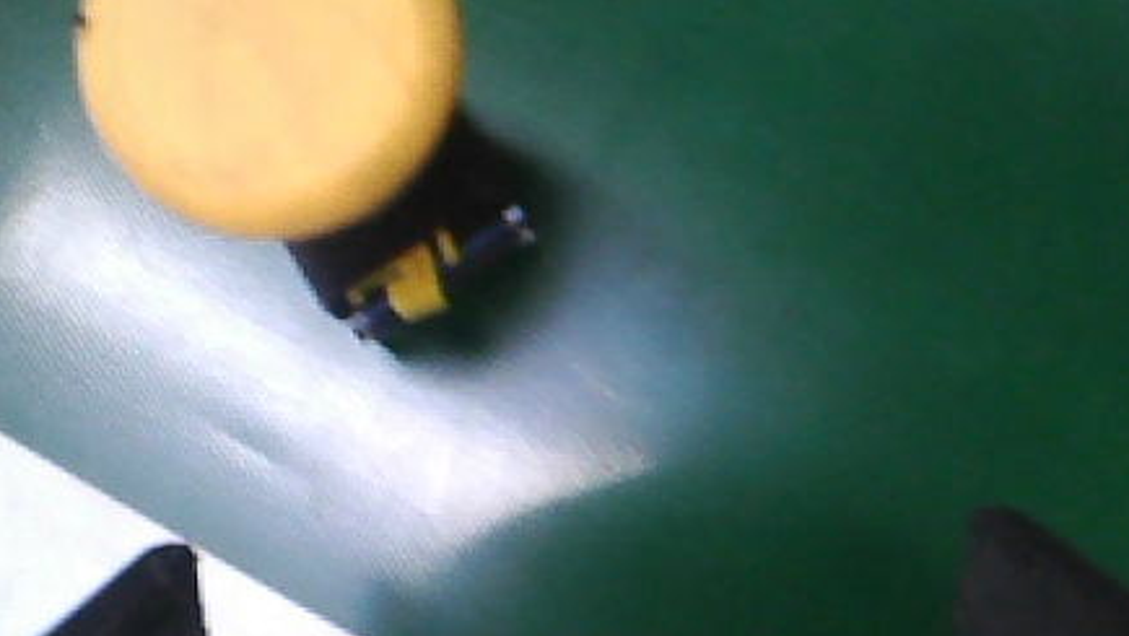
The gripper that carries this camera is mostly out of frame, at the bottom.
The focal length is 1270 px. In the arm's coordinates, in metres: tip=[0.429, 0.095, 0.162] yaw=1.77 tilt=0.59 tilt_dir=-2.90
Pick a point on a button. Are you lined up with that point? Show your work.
Button: pixel (271, 45)
Spot straight below the gripper: (615, 612)
Error right in the picture ~ -0.028 m
Error up in the picture ~ 0.050 m
Picture right, in the arm's axes = (cos(yaw), sin(yaw)) = (cos(1.77), sin(1.77)) = (-0.198, 0.980)
Picture up, in the arm's axes = (-sin(yaw), cos(yaw)) = (-0.980, -0.198)
Move = error right * picture right + error up * picture up = -0.028 * (-0.198, 0.980) + 0.050 * (-0.980, -0.198) = (-0.043, -0.037) m
Target = tip + move = (0.429, 0.095) + (-0.043, -0.037) = (0.386, 0.058) m
Length of the move = sqrt((-0.043)**2 + (-0.037)**2) = 0.057 m
Lined up (within 0.02 m)? 0.057 >= 0.02, so no
